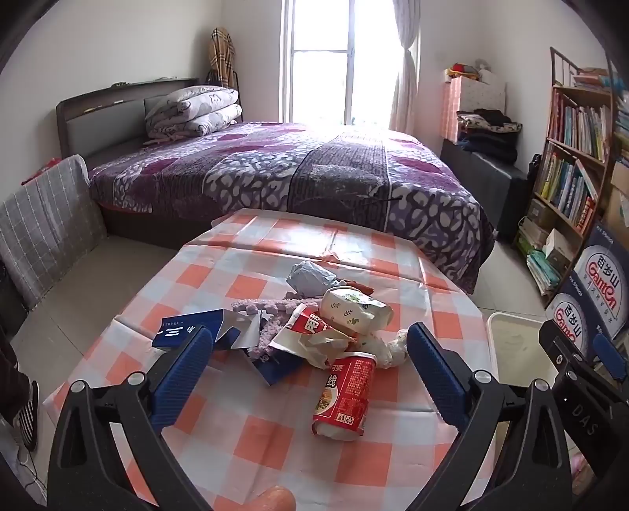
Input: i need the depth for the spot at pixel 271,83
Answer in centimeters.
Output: 213.1 cm.
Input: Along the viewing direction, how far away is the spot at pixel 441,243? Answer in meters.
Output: 0.551 m.
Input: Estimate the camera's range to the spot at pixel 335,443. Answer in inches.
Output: 8.2 in.
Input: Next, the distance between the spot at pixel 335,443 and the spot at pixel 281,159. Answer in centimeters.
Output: 72.2 cm.
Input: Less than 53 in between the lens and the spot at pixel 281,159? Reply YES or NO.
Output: YES.
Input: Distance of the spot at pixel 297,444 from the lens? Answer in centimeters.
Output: 20.6 cm.
